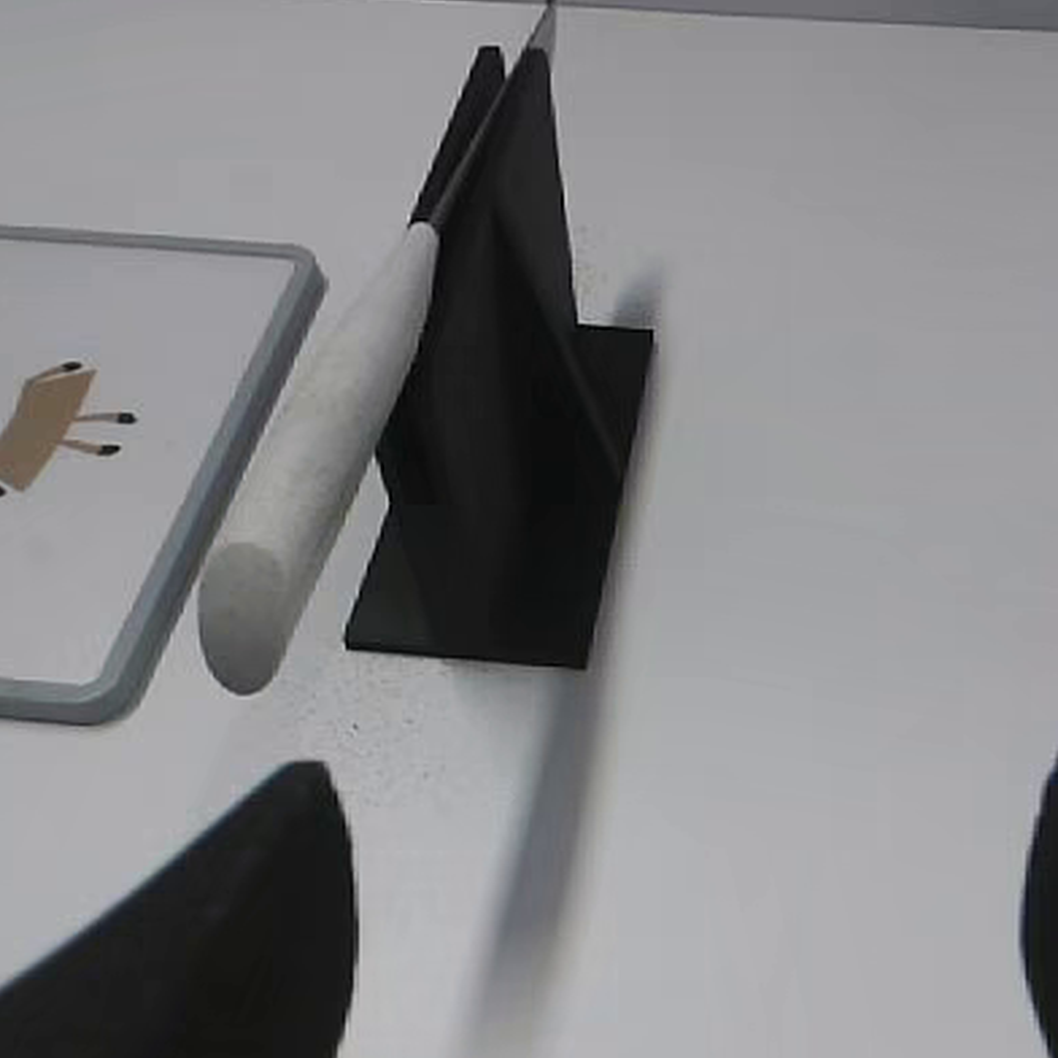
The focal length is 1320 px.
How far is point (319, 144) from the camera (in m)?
0.577
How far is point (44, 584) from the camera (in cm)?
42.9
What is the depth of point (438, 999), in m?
0.350
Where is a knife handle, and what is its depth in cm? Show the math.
Position in the image: (327, 435)
Endpoints: (265, 429), (367, 474)
Size in the image = √((367 - 265)² + (474 - 429)²) = 111 px
Actual size ≈ 2.3 cm
Depth = focal length · actual size / size in the image = 1320 · 2.3 / 111 = 27.4 cm
